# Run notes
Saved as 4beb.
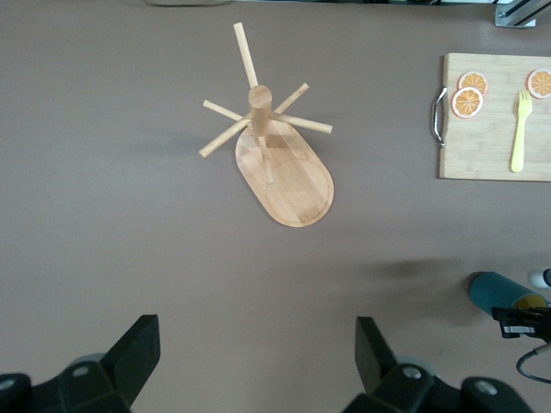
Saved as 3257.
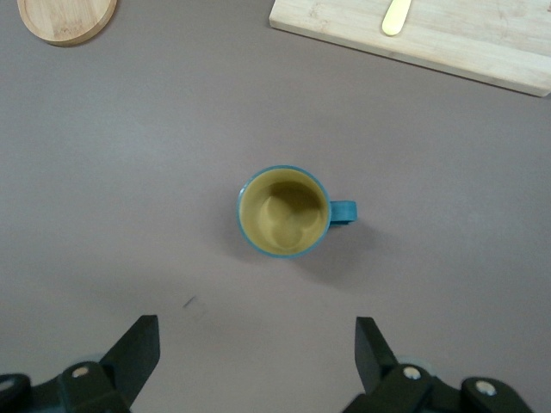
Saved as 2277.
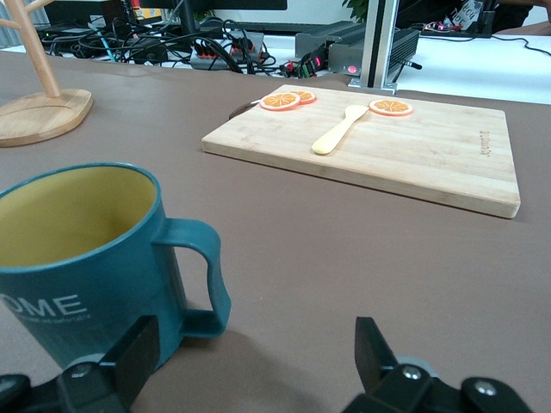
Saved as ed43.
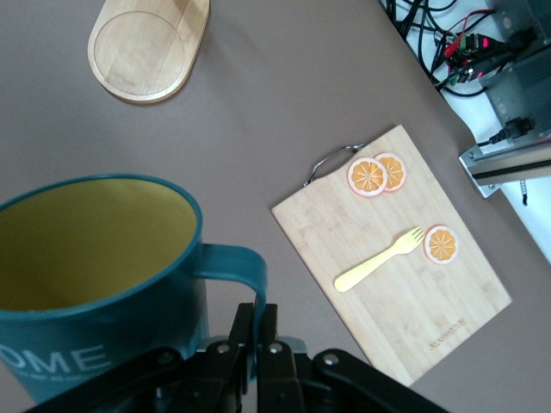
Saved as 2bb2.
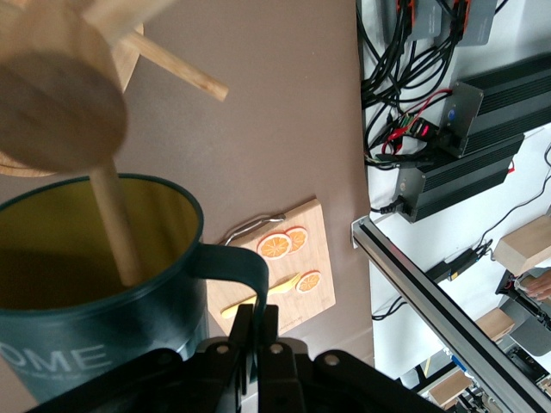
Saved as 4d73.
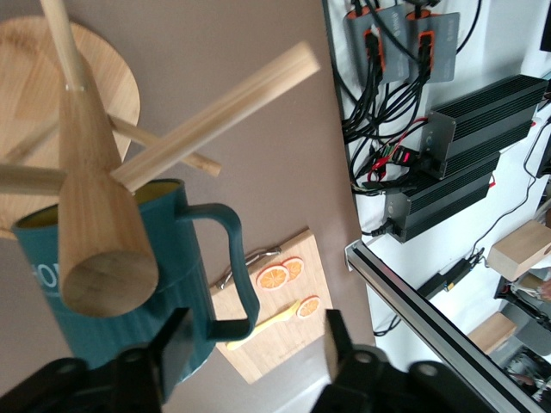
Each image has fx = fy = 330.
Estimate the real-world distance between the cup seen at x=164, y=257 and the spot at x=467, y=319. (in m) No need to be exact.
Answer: 1.57 m
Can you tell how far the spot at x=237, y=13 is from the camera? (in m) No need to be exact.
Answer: 0.34 m
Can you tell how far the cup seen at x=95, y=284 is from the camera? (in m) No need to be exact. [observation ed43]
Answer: 0.16 m
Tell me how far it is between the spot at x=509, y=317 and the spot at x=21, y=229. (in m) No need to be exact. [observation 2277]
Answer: 0.29 m
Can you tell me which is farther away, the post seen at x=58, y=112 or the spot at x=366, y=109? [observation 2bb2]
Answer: the spot at x=366, y=109
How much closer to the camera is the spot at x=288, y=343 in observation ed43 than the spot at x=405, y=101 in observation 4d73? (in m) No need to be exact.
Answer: 0.32 m
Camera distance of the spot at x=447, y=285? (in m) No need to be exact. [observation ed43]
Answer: 0.50 m
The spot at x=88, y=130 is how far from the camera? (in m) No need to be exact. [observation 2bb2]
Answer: 0.06 m
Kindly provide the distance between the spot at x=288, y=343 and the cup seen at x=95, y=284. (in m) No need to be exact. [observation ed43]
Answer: 0.10 m
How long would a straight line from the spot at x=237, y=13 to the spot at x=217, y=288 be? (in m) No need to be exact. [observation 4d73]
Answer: 0.38 m
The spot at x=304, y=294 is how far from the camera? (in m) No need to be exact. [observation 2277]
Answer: 0.23 m
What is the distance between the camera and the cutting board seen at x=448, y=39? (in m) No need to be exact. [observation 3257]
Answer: 0.38 m
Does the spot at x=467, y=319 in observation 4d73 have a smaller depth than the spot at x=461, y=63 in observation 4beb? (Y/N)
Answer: N
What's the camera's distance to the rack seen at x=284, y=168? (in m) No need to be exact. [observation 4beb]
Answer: 0.63 m
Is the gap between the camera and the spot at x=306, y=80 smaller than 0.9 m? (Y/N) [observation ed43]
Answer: Y
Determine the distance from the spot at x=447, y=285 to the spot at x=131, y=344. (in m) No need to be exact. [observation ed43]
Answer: 0.50 m
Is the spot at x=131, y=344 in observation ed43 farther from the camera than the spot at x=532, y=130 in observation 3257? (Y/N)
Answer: N
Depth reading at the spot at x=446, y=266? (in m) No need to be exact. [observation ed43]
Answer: 0.50 m
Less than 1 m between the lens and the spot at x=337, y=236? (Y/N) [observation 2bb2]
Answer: Y
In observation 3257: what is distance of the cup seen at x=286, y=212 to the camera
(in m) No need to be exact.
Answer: 0.33 m
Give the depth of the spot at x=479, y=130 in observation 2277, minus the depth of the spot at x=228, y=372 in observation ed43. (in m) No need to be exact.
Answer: 0.29 m
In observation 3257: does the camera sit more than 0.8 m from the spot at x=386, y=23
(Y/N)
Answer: N
